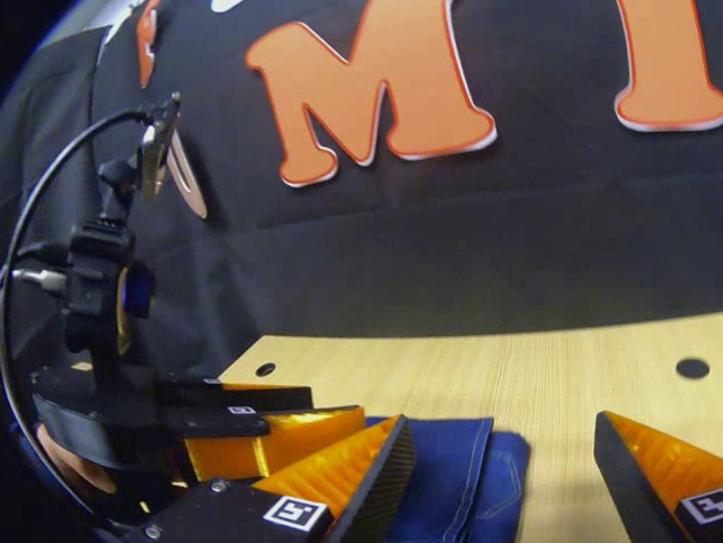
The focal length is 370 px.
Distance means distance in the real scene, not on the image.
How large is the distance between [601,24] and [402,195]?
0.377m

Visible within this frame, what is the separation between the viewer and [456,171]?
0.447 metres

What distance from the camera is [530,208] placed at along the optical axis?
0.437m

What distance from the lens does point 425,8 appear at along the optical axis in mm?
328

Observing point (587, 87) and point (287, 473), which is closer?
point (287, 473)

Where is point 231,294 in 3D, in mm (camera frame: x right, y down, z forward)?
(-322, 59, 842)

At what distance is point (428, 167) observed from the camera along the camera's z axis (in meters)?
0.459

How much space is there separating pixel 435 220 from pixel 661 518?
490 mm

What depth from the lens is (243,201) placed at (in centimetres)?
64.2

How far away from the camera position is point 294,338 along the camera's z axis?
0.848 metres

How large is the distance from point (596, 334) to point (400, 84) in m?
0.550

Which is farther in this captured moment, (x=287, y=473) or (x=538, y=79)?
(x=538, y=79)

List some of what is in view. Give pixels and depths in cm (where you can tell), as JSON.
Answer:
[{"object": "jeans", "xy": [452, 490], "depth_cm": 30.7}, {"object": "cable", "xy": [49, 173]}]

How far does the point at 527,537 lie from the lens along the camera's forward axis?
0.238m

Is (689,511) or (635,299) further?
(635,299)

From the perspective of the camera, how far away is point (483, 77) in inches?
14.04

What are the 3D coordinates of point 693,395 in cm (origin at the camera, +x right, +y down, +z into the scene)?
(41.0, 19.7, 29.4)

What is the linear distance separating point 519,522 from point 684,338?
43.6 centimetres
